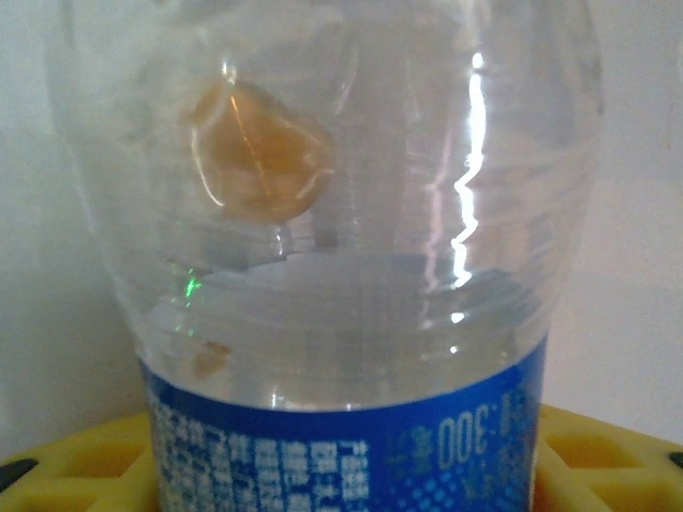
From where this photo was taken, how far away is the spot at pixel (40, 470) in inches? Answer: Roughly 2.4 inches.
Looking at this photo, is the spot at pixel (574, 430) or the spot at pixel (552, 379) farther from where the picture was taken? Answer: The spot at pixel (552, 379).
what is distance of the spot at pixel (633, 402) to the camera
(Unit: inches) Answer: Roughly 6.6 inches.
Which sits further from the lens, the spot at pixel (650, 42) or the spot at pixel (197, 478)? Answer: The spot at pixel (650, 42).
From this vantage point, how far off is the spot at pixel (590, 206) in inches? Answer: Roughly 5.4 inches.
